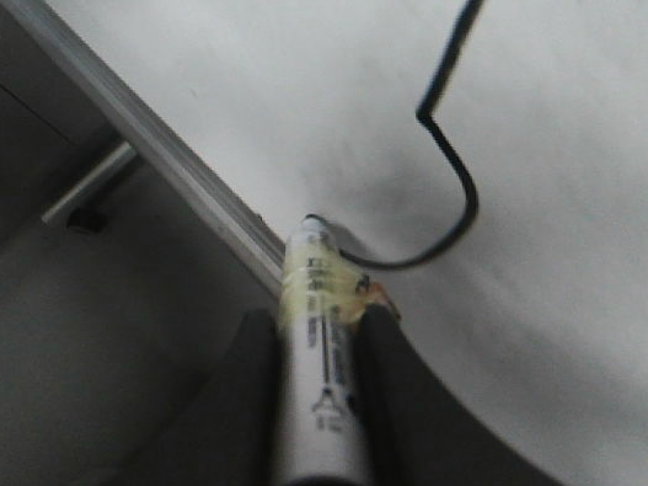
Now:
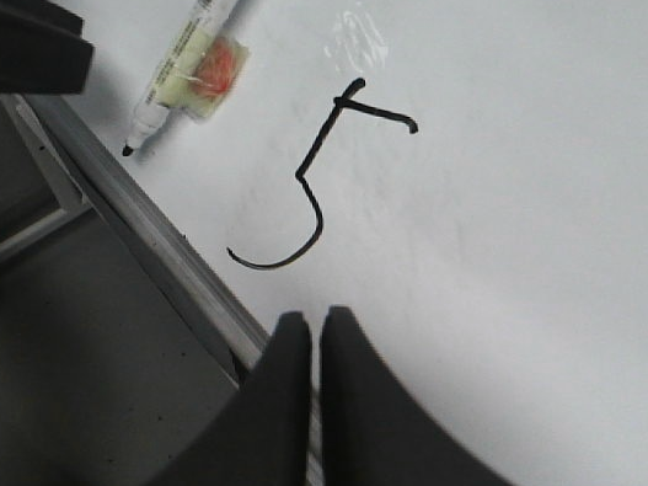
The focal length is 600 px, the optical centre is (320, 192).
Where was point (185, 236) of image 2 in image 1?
[260, 217]
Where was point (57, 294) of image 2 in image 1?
[163, 208]
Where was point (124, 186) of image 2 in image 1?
[164, 145]
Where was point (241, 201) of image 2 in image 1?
[331, 162]
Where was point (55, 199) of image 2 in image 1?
hidden
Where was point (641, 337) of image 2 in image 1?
out of view
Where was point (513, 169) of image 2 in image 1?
out of view
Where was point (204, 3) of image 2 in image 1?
out of view
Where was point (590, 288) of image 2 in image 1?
out of view
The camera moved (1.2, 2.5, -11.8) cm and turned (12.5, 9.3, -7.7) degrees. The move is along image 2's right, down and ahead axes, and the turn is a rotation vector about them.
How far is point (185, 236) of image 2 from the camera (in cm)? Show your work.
Match in image 1: (260, 217)
Lens distortion: small
With the camera's turn undone = (260, 217) rotated by (-12.5, -9.3, 7.7) degrees = (143, 338)
Disparity in y = 338 - 236 = 102 px
Pixels from centre = 338 - 192 = 146 px
Depth = (focal length × move down - pixels from centre × move ahead) / disparity = (600 × 2.5 - 146 × (-11.8)) / 102 = (1500 - (-1722.8)) / 102 = 3222.8 / 102 = 31.6 cm
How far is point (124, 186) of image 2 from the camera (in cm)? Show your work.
Match in image 1: (164, 145)
Lens distortion: small
With the camera's turn undone = (164, 145) rotated by (-12.5, -9.3, 7.7) degrees = (53, 249)
Disparity in x = 53 - 124 = -71 px
Pixels from centre = 53 - 320 = -267 px
Depth = (focal length × move right - pixels from centre × move ahead) / disparity = (600 × 1.2 - (-267) × (-11.8)) / (-71) = (720 - 3150.6) / (-71) = -2430.6 / (-71) = 34.2 cm
